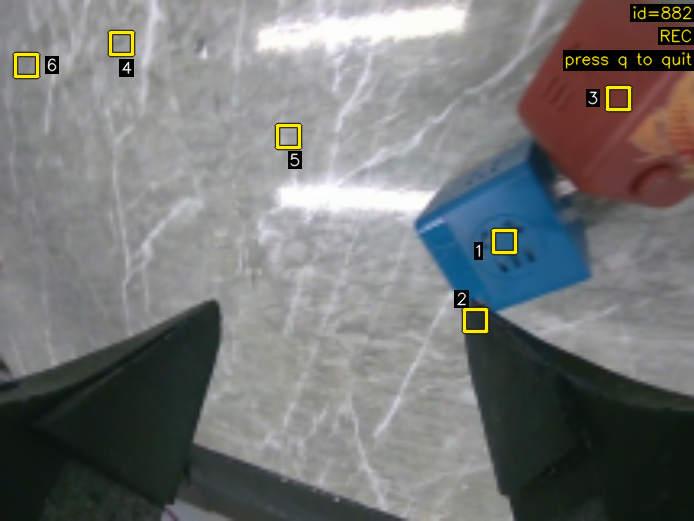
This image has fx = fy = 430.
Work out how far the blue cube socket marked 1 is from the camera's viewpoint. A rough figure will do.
187 mm.

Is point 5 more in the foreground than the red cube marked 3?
No.

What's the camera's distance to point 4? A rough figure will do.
296 mm.

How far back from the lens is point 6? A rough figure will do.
342 mm.

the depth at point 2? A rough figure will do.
134 mm.

